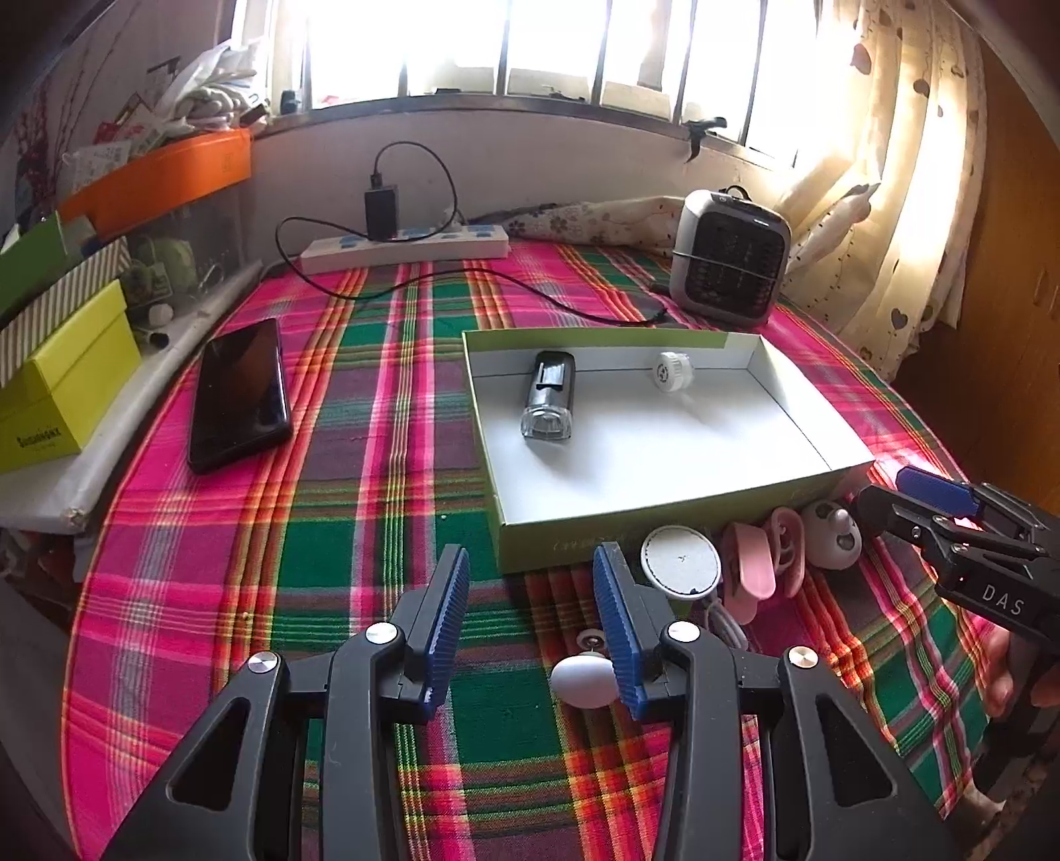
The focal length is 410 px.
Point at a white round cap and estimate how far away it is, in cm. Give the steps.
Location: (673, 371)
Endpoints: (671, 351), (675, 391)
Size in pixels = √((675 - 671)² + (391 - 351)²) = 40 px
Actual size ≈ 2.7 cm
Distance from the camera = focal length × actual size / size in pixels = 410 × 2.7 / 40 = 27.7 cm
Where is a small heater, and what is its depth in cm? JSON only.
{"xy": [729, 259], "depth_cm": 33.3}
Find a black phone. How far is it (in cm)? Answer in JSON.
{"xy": [239, 391], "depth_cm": 22.4}
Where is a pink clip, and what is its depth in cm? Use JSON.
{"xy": [752, 563], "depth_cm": 15.2}
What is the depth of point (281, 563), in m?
0.158
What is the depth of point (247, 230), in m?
0.433
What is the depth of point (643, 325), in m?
0.344
